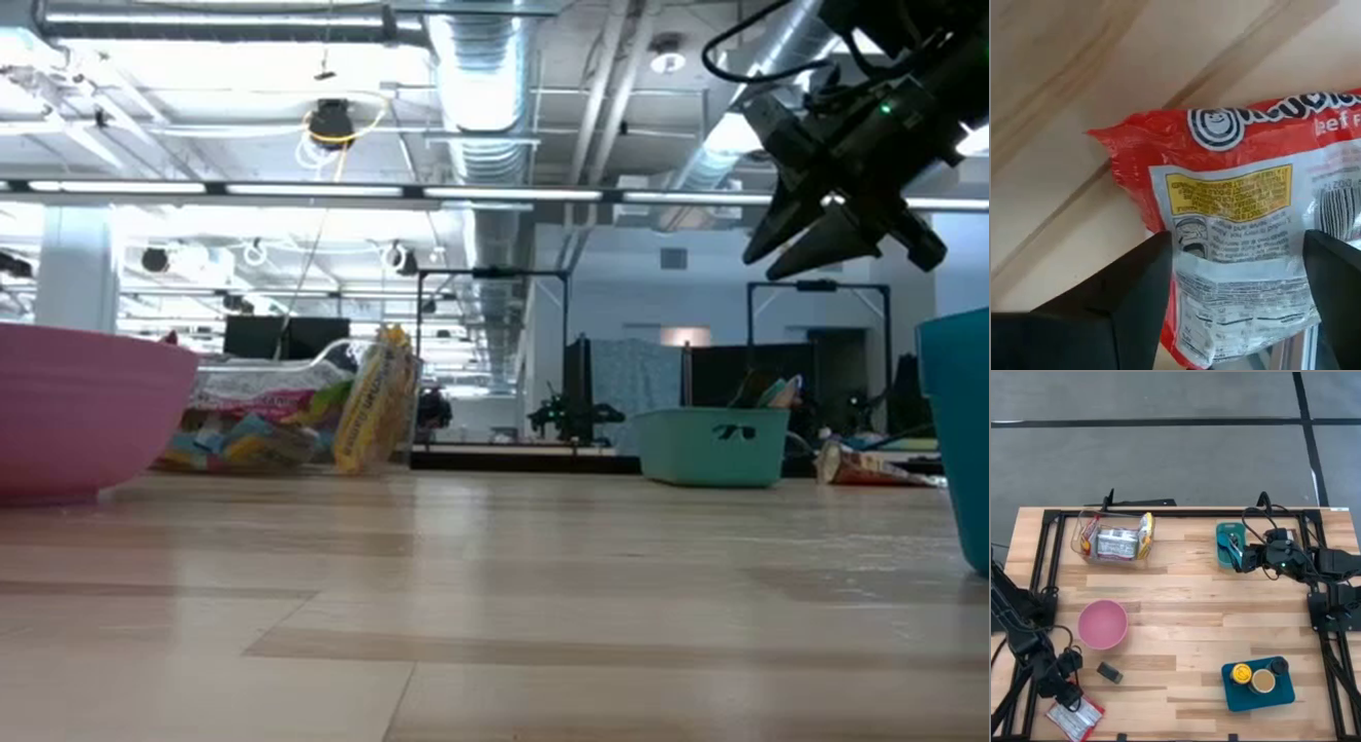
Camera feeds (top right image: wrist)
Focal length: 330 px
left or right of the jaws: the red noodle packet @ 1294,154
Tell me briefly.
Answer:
Right, I think.
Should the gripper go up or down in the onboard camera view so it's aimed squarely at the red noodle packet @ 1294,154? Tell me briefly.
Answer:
Looks like up.
